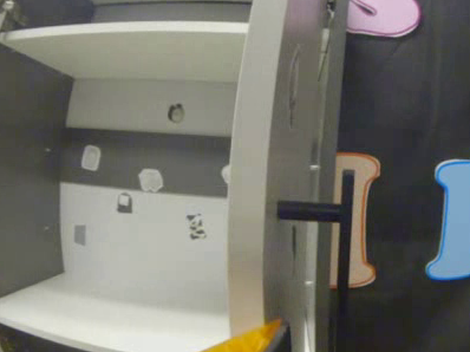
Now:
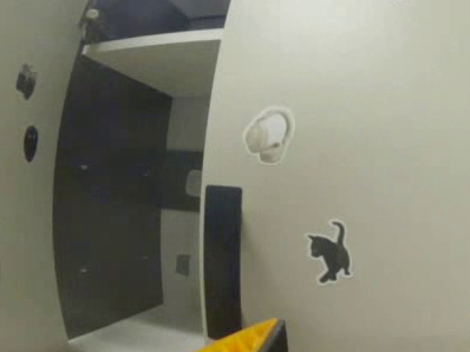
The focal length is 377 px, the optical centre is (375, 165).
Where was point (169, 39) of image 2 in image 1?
[81, 29]
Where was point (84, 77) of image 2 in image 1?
out of view
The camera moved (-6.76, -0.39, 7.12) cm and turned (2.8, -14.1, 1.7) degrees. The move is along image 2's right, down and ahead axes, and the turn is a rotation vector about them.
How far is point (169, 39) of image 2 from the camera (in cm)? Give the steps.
Same point in image 1: (81, 29)
Lens distortion: too large to triangulate
Estimated depth ≈ 36.4 cm
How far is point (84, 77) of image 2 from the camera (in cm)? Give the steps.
Same point in image 1: out of view, so can't triangulate
Estimated depth ≈ 36.9 cm
